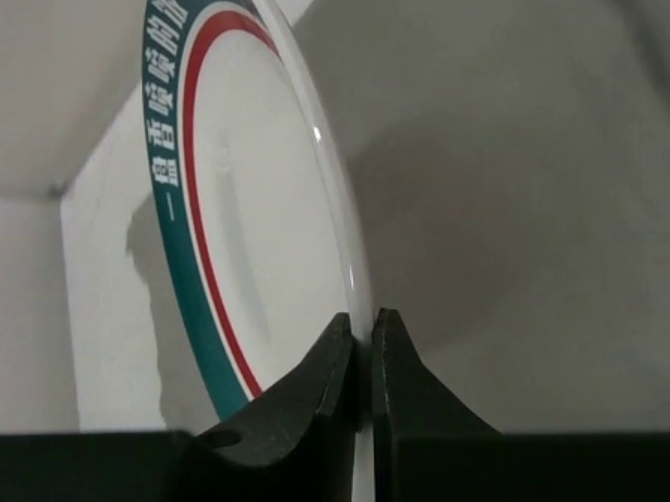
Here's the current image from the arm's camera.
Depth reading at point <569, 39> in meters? approximately 0.238 m
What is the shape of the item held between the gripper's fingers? The item is round.
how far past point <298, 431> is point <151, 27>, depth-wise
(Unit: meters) approximately 0.156 m
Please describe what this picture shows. A dark gripper is holding the rim of a white plate decorated with a teal band, a red ring and white Chinese characters, against a plain pale grey background.
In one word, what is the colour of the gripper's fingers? Black
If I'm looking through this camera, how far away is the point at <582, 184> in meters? approximately 0.235 m
